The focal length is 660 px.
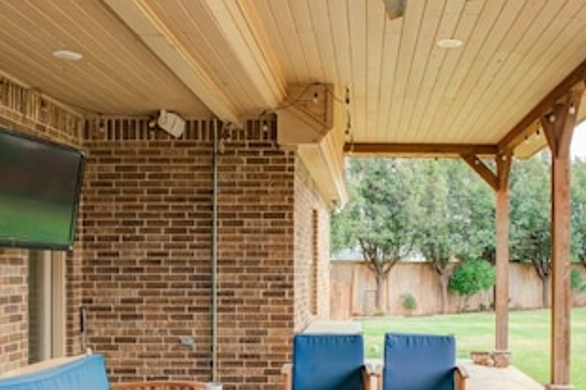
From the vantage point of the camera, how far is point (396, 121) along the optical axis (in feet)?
25.6

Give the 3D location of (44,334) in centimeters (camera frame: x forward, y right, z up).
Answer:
(632, -228, -131)

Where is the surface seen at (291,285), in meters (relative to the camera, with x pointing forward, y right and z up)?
(6.46, -0.01, -0.90)

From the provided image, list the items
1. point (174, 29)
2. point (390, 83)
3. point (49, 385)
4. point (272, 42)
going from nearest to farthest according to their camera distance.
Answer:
1. point (49, 385)
2. point (174, 29)
3. point (272, 42)
4. point (390, 83)

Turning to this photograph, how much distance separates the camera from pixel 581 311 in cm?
1721

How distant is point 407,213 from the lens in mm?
18800

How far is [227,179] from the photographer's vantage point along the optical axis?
6645 mm

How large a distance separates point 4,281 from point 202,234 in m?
1.83

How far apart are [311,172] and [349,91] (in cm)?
165

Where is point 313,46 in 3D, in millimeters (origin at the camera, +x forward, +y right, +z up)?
(5115, 177, 1117)

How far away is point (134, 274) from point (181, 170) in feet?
3.70

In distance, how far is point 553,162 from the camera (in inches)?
255

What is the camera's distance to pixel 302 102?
620 cm

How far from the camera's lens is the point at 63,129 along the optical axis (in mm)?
6496

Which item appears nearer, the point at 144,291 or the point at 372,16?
the point at 372,16

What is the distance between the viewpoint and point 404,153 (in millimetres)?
9425

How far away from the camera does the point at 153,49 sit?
13.7 ft

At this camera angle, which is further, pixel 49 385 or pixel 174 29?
pixel 174 29

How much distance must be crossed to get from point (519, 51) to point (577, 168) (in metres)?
18.1

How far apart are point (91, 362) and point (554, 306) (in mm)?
4329

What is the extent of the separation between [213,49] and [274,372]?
3390mm

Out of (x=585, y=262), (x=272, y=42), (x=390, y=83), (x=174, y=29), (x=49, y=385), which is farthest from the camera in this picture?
(x=585, y=262)

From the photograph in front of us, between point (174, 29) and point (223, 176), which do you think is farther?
point (223, 176)
